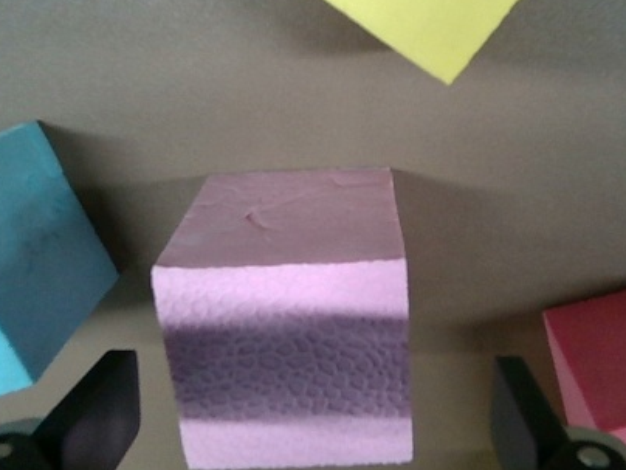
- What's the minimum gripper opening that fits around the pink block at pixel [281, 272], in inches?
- 2.2 inches
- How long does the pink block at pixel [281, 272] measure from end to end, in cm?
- 8.3 centimetres
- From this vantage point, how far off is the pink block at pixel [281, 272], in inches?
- 5.3 inches
